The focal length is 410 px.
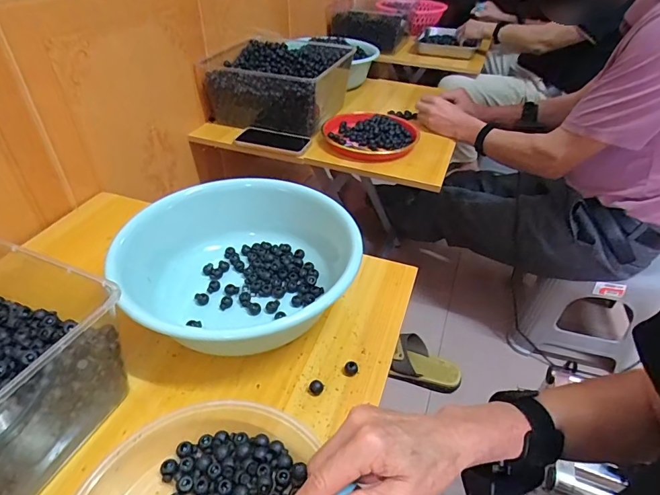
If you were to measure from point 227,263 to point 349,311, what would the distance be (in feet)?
0.641

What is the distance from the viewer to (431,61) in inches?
55.65

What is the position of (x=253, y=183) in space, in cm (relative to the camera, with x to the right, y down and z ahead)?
(-11.5, -9.6, 61.9)

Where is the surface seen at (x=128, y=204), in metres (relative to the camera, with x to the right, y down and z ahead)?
(-0.349, -0.074, 0.718)

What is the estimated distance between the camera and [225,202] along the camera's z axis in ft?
2.003

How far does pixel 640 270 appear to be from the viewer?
88.7 centimetres

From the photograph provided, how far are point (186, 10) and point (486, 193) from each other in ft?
2.689

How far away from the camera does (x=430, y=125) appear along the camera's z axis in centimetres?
97.3

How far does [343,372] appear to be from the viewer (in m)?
0.482

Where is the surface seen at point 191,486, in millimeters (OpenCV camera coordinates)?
(-126, 217, 375)

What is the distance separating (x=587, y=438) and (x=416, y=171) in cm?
61.6

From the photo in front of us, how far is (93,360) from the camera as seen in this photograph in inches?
15.36

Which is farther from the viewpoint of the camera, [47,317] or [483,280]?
[483,280]

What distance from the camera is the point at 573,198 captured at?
0.887m

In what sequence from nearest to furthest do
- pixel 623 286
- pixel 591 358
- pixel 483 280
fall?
pixel 623 286
pixel 591 358
pixel 483 280

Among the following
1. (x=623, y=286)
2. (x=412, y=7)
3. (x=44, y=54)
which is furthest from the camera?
(x=412, y=7)

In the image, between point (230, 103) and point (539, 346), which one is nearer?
point (230, 103)

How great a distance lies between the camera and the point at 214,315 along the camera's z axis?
1.783 feet

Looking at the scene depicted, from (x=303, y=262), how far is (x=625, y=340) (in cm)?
85.7

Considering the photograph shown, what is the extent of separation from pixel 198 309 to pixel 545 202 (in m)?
0.806

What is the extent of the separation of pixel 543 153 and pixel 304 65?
0.590 meters

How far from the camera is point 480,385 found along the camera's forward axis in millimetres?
1089

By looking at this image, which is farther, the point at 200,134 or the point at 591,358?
the point at 591,358
